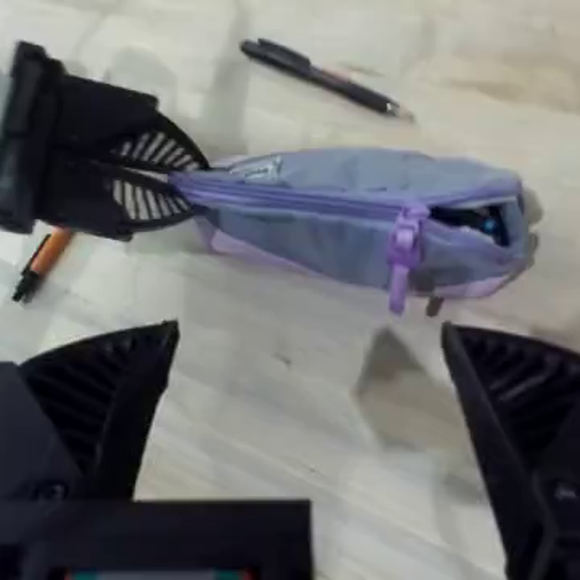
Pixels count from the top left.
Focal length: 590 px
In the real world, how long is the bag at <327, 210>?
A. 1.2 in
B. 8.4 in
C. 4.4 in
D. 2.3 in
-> B
